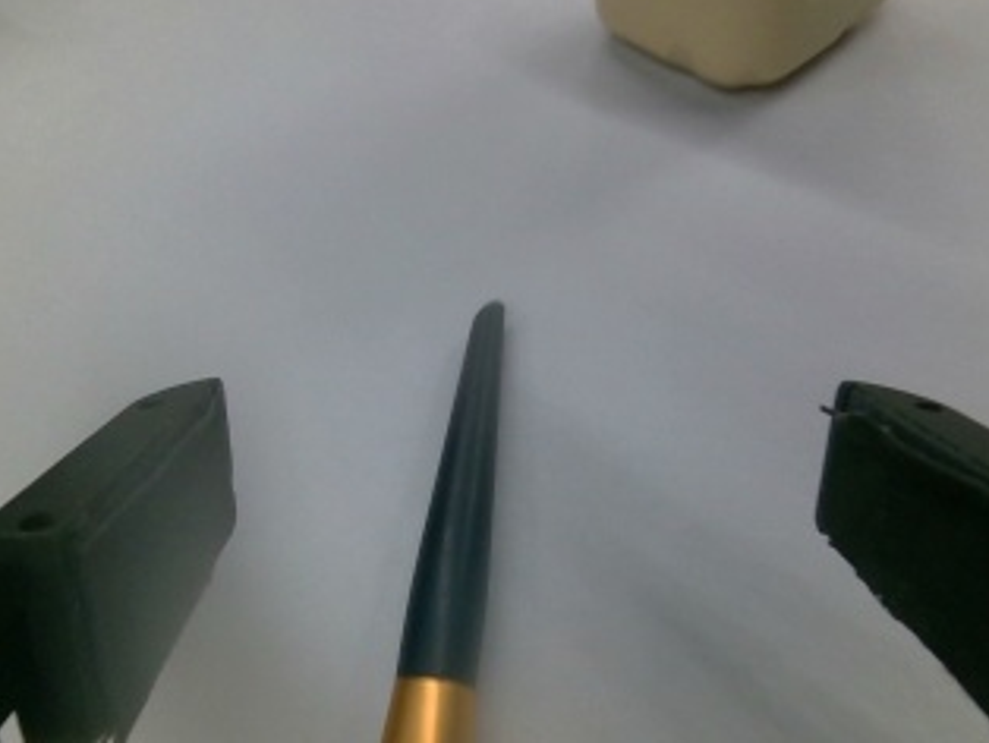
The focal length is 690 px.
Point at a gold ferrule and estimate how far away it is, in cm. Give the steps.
Position in the image: (433, 709)
Edges: (392, 709), (474, 709)
Apparent size = 474 - 392 = 82 px
Real size ~ 1.6 cm
Distance = focal length * real size / apparent size = 690 * 1.6 / 82 = 13.5 cm
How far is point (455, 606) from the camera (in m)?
0.14
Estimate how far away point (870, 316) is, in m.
0.17
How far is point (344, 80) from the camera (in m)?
0.28
